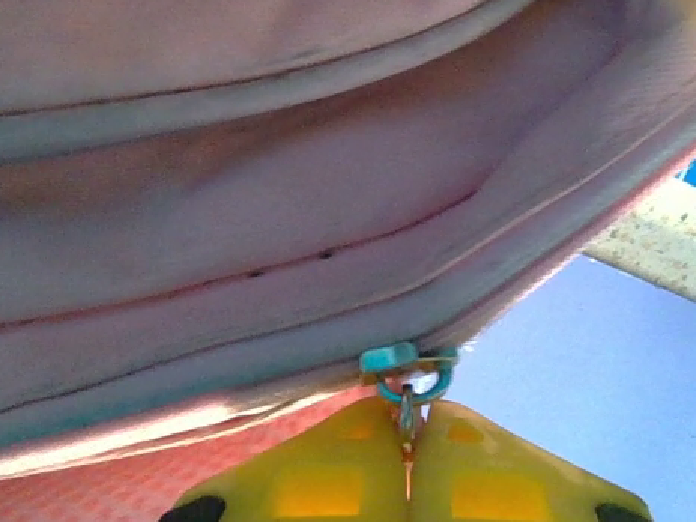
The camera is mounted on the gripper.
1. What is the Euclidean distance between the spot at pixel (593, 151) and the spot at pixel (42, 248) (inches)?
Around 4.0in.
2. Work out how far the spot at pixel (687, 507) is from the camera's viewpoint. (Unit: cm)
Around 19.3cm.
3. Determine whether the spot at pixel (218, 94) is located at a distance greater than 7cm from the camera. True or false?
True.
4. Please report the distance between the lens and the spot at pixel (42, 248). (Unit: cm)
Around 11.5cm.
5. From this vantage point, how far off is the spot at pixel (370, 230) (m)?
Around 0.112m.
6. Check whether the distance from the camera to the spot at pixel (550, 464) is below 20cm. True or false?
True.
